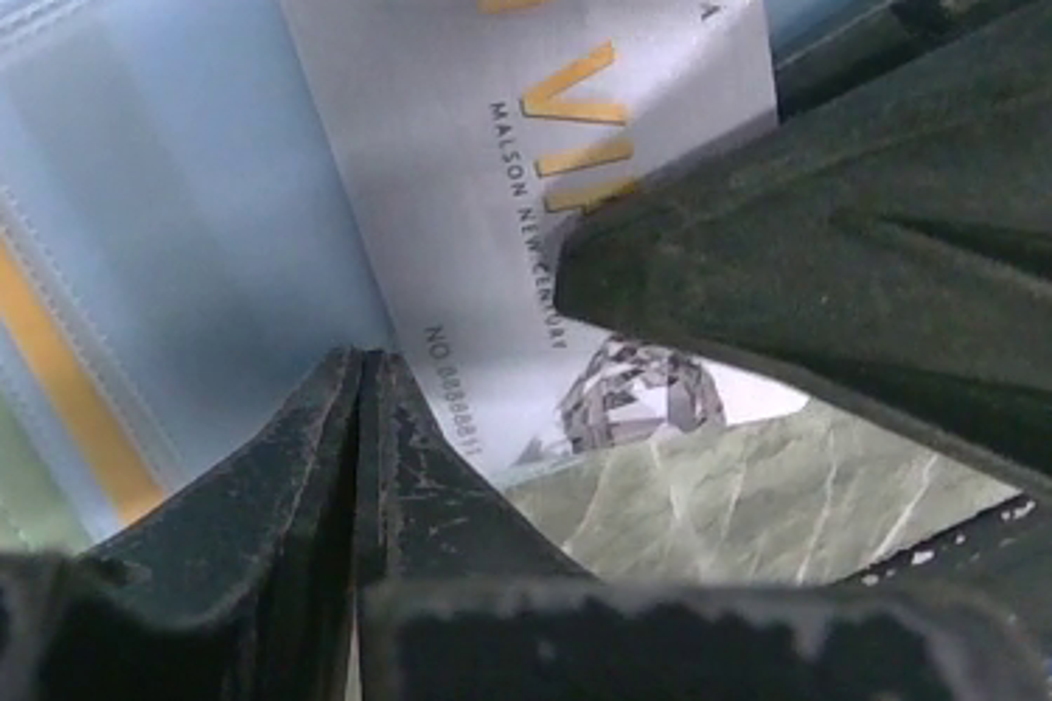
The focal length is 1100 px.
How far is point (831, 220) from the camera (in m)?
0.119
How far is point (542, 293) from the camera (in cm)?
15.2
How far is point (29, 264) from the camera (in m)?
0.139
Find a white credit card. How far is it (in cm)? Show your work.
Location: (526, 35)
Edges: (353, 214), (773, 102)
Apparent span = √((773 - 353)² + (214 - 102)²) = 435 px
Physical span ≈ 5.6 cm
Depth = focal length × physical span / apparent span = 1100 × 5.6 / 435 = 14.2 cm
